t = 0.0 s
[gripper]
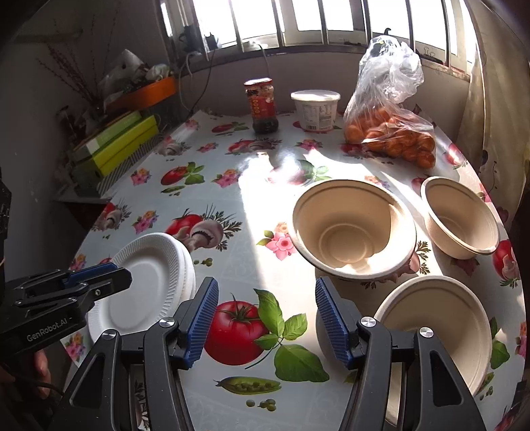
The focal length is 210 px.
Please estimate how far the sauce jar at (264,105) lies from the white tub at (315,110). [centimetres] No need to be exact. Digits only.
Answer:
12
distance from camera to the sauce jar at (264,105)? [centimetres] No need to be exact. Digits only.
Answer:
44
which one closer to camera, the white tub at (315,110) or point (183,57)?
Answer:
white tub at (315,110)
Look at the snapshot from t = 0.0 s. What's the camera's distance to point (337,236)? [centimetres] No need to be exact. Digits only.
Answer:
23
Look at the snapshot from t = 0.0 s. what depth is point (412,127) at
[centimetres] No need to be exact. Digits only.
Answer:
30
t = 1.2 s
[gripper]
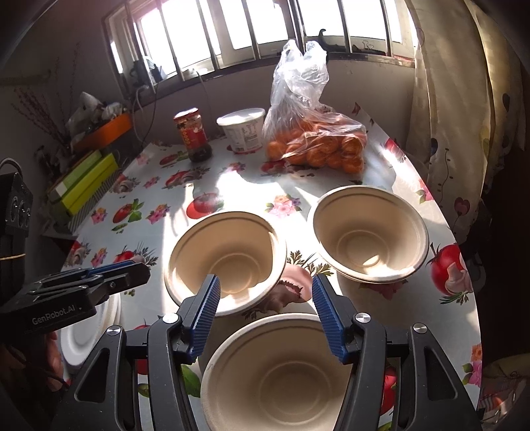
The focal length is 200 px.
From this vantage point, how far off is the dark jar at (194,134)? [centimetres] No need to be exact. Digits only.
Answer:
45
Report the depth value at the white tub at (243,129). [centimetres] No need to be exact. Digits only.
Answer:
42
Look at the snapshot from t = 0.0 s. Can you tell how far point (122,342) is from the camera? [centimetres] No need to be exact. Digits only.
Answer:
6
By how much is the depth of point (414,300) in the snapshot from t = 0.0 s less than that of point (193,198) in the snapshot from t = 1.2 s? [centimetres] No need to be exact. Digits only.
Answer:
24
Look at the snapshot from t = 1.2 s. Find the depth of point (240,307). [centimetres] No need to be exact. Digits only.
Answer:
16
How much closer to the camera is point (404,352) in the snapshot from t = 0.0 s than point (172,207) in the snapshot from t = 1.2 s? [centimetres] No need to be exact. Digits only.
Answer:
32
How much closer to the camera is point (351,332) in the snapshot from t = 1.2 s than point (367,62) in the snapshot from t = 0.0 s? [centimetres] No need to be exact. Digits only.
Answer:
21
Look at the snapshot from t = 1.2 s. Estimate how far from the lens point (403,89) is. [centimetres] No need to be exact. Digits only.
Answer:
42
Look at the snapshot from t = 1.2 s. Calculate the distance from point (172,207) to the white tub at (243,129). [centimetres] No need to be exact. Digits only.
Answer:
23
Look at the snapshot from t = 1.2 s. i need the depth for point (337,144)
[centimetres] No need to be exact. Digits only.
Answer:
32
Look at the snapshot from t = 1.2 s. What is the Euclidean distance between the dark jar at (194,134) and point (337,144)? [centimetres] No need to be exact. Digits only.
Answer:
33
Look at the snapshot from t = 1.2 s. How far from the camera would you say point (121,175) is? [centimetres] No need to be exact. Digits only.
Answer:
51
